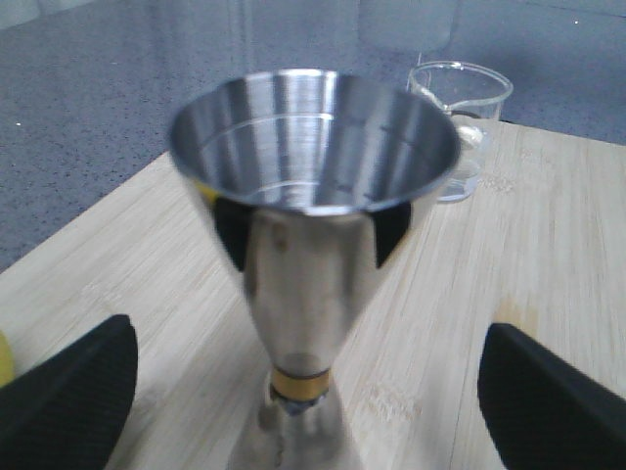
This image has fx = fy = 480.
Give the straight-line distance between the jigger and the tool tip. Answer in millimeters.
45
